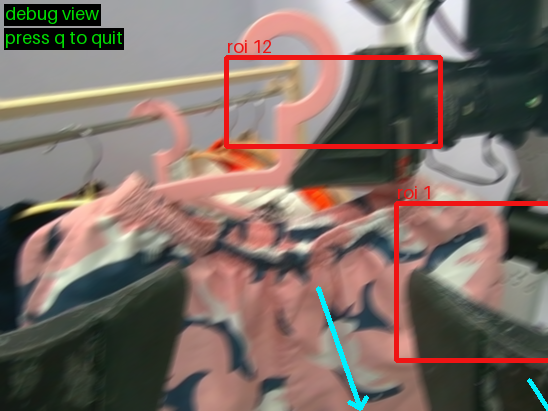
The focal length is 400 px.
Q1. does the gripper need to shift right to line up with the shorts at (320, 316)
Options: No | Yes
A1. Yes

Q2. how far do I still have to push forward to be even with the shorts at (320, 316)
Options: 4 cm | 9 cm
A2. 9 cm

